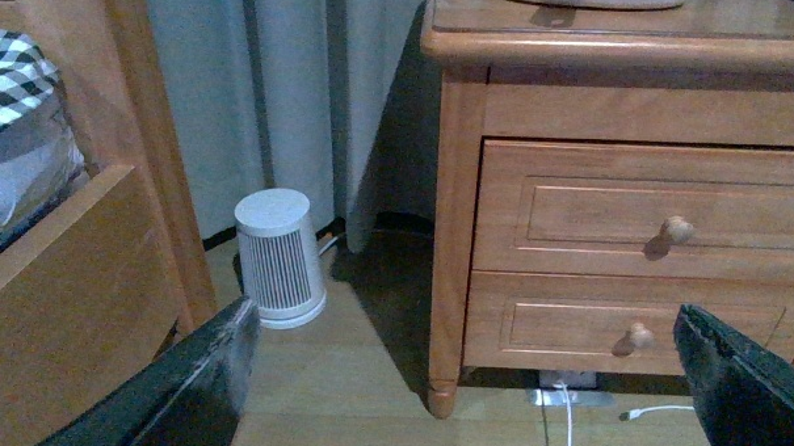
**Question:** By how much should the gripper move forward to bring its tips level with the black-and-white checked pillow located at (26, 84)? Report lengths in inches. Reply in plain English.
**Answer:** Something like 11 inches.

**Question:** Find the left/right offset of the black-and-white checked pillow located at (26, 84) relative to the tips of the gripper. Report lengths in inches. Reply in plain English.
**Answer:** Approximately 11 inches left.

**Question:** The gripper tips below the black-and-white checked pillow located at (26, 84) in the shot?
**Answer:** Yes.

